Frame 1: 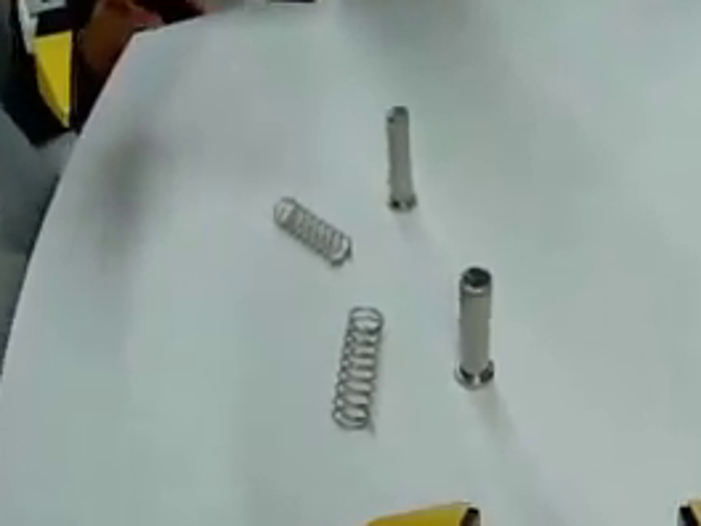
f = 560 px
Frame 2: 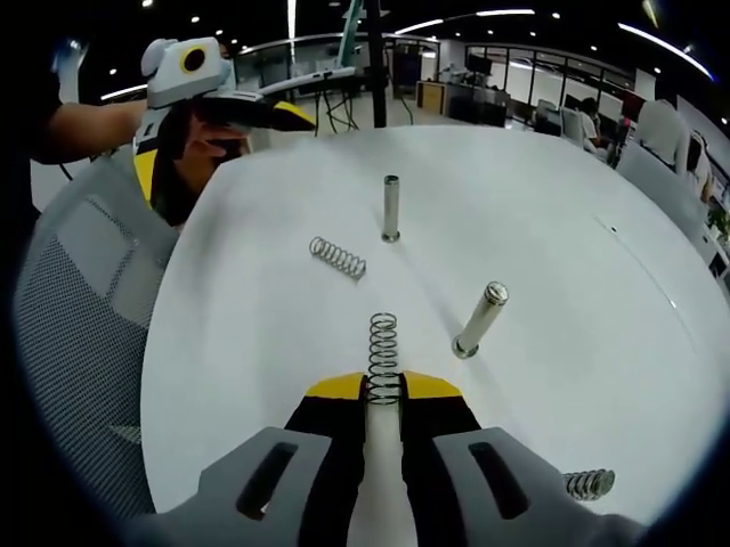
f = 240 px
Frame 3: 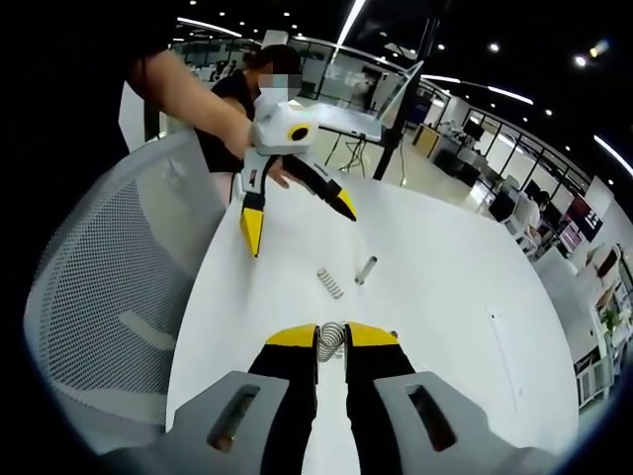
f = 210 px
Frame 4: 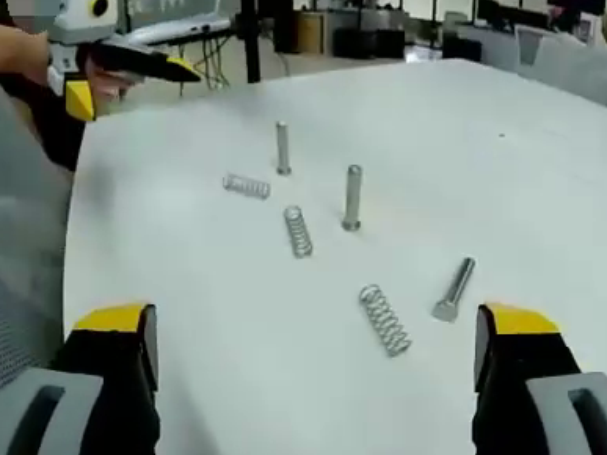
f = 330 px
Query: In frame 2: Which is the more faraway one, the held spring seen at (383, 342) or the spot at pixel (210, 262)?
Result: The spot at pixel (210, 262), I'd say.
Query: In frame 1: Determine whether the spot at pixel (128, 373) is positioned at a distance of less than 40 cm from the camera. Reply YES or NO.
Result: YES
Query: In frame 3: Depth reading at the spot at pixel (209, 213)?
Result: Its depth is about 33.1 cm.
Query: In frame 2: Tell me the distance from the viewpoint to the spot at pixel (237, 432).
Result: It's about 10.1 cm away.
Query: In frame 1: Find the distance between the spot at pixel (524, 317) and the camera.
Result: Its depth is about 24.5 cm.
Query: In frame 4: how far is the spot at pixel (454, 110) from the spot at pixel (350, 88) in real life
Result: About 22.9 cm.
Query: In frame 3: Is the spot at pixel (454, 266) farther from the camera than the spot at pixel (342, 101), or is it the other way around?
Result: The spot at pixel (342, 101) is more distant.
